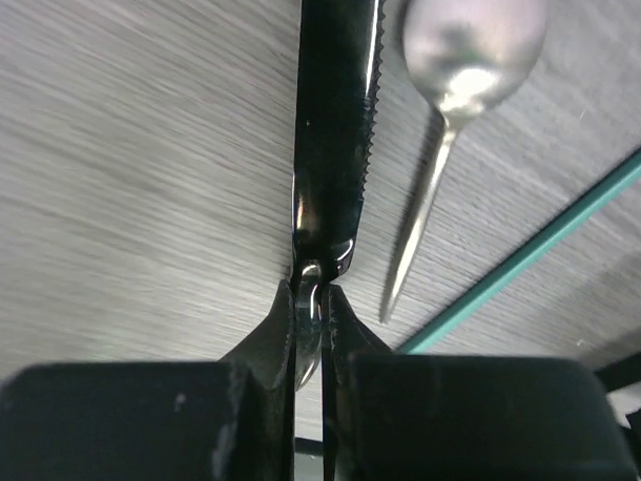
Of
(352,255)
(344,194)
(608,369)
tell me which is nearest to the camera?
(344,194)

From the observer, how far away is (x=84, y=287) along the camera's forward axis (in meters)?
0.151

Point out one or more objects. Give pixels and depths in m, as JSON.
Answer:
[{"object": "thin teal strip", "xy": [533, 248], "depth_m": 0.138}, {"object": "black knife", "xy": [333, 122], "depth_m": 0.097}, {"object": "blurred pale spoon", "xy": [470, 37], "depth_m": 0.090}]

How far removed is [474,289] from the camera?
158 millimetres

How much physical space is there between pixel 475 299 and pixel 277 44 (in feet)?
0.384

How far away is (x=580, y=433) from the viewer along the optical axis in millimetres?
30

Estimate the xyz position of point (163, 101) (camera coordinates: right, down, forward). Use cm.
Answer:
(-3.8, -3.4, 9.9)

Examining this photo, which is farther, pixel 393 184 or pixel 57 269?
pixel 57 269

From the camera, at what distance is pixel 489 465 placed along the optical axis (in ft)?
0.095

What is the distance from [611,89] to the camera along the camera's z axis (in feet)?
0.327

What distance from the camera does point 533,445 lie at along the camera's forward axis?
0.030 meters

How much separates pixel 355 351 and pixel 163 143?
0.072 m

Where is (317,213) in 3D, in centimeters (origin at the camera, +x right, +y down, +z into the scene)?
(-0.1, -0.8, 11.7)

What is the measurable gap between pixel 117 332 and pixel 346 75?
5.72 inches

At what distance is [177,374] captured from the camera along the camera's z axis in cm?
3.3

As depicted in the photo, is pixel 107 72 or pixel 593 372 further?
pixel 593 372

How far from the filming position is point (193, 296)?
0.157 meters
